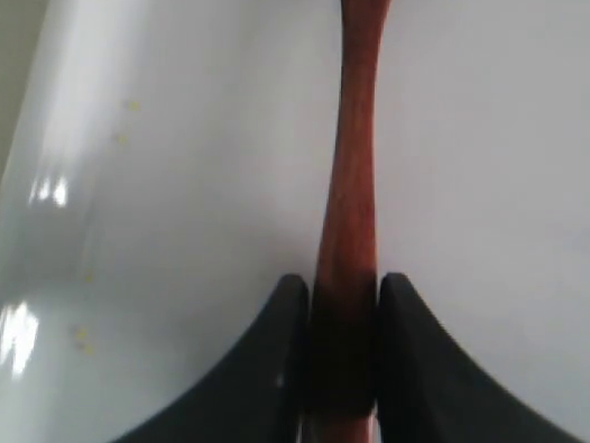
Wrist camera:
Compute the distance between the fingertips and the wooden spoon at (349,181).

The wooden spoon at (349,181) is 3.3 cm away.

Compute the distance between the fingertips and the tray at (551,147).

The tray at (551,147) is 6.6 cm away.

